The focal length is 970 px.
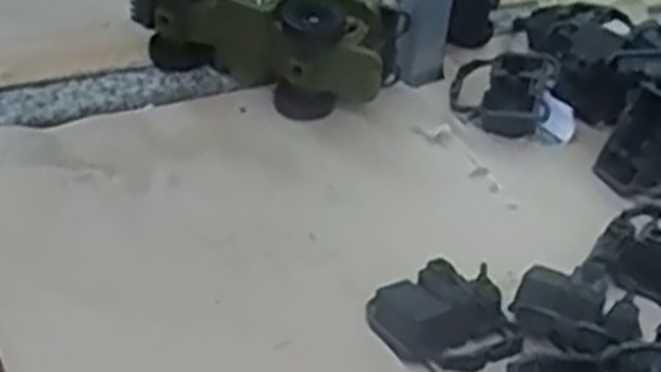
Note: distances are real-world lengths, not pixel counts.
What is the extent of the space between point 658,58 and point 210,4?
0.33 m

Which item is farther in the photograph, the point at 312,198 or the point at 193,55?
the point at 193,55

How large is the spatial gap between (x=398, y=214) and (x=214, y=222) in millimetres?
120

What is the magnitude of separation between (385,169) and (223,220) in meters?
0.13

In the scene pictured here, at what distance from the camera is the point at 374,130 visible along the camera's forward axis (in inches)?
28.09

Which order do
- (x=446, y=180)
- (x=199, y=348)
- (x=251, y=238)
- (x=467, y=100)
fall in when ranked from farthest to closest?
(x=467, y=100) → (x=446, y=180) → (x=251, y=238) → (x=199, y=348)

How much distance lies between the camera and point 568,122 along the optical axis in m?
0.72

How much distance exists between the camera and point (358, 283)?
0.57 metres

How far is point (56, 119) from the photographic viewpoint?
69.3cm

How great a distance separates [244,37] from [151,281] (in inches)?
10.05

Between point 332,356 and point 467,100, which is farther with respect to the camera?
point 467,100

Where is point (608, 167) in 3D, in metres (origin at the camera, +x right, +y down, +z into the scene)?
(0.192, -0.013, 0.677)

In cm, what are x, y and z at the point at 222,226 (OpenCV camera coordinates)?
(-6.6, 2.5, 59.5)

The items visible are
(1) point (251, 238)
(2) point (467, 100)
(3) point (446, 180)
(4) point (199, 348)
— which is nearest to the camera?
(4) point (199, 348)

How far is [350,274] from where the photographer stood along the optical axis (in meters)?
0.57

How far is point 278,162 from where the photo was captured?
66.1cm

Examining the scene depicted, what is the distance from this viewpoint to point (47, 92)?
70.9cm

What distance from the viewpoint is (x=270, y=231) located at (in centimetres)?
59.5

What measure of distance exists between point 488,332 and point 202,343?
15.4cm

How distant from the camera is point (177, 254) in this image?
0.58 meters

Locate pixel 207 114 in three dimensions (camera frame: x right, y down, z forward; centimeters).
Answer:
(-9.1, -5.3, 71.9)

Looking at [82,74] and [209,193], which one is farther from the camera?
[82,74]

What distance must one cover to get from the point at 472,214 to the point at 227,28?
0.24 metres
